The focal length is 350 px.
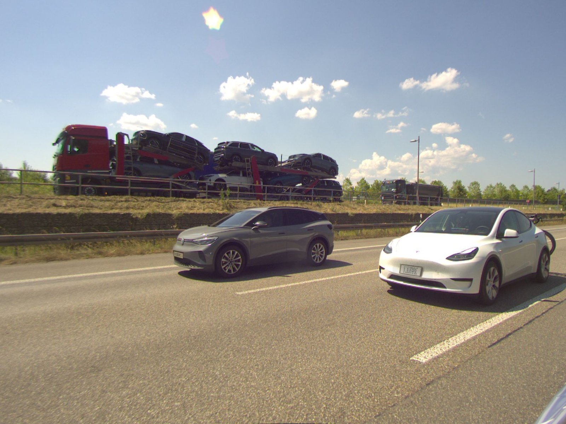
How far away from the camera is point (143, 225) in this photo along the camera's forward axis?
51.4 feet

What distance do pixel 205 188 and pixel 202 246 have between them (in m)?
16.1

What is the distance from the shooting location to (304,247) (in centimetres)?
934

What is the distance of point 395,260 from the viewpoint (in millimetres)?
6452

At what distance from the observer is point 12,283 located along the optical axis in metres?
7.32

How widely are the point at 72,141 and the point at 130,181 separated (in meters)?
5.34

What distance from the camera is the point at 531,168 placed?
54.6m

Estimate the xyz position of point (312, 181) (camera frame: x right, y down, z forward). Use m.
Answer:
(2.35, -2.30, 27.36)

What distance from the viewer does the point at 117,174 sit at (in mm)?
16514

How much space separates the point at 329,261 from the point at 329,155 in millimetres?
20215

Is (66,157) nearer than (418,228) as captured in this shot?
No

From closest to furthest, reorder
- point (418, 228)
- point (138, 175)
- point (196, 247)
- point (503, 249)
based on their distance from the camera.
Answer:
point (503, 249) → point (418, 228) → point (196, 247) → point (138, 175)

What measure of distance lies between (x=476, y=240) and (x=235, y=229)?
16.3 ft

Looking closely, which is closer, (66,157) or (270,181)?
(66,157)

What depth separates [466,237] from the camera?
6029 mm

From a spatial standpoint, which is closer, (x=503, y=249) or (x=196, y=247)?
(x=503, y=249)

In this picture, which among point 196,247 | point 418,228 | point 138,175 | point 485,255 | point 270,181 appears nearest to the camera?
point 485,255

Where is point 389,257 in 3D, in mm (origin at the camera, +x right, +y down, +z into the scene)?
(2048, 832, 6659)

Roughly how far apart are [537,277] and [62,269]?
11.1m

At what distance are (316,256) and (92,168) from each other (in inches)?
539

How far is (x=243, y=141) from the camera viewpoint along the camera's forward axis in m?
24.0

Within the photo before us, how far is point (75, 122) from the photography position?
17.7m

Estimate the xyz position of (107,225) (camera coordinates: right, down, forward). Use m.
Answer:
(-7.27, 0.56, 14.83)
